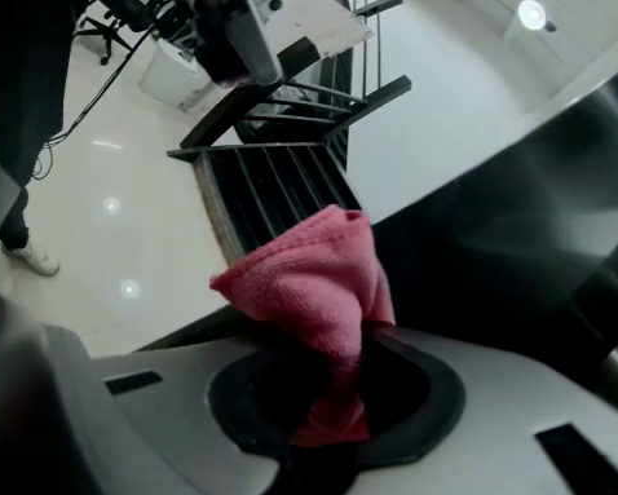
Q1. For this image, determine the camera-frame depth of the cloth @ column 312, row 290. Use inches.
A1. 3

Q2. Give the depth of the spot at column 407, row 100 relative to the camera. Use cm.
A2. 228

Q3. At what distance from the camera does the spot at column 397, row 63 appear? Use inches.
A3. 86

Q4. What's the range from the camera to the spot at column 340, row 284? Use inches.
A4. 3

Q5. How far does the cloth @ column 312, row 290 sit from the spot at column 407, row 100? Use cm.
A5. 357

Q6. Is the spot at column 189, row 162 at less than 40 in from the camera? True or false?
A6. false

